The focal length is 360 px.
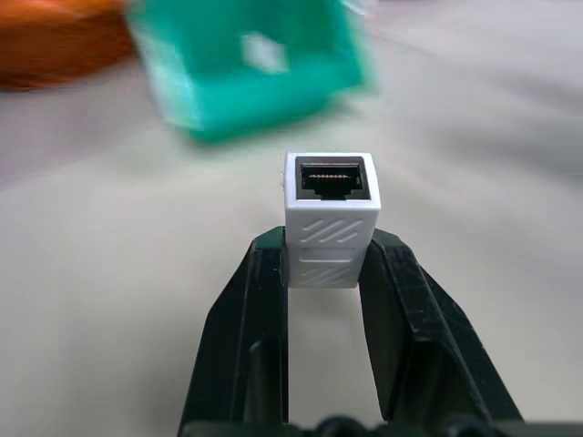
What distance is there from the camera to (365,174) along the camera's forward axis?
0.272 feet

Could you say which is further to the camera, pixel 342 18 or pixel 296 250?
pixel 342 18

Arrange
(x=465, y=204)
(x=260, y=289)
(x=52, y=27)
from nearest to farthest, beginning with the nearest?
1. (x=260, y=289)
2. (x=465, y=204)
3. (x=52, y=27)

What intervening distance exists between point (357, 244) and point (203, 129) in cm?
14.9

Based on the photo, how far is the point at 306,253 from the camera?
8.9 cm

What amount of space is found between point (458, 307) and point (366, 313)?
2.3 centimetres

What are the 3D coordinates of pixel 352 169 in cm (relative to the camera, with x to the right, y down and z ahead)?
(1.4, -1.2, 8.6)

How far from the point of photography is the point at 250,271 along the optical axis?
2.93 inches

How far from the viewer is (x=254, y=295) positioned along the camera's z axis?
0.068 meters

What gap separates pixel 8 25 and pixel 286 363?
11.43 inches

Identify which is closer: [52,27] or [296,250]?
[296,250]

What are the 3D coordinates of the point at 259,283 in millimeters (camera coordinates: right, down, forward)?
(-6, 13, 71)

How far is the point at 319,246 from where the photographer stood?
0.284ft

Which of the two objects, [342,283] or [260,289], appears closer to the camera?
[260,289]

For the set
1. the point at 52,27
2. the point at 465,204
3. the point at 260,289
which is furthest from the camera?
the point at 52,27

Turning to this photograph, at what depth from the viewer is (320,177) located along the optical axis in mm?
86

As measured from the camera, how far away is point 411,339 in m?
0.060

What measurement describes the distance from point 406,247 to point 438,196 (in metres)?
0.110

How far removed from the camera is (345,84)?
223mm

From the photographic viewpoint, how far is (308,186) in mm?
86

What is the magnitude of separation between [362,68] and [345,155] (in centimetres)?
16.1

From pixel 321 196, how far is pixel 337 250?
0.014 metres

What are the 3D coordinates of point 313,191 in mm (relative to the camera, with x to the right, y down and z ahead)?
(5, -6, 83)
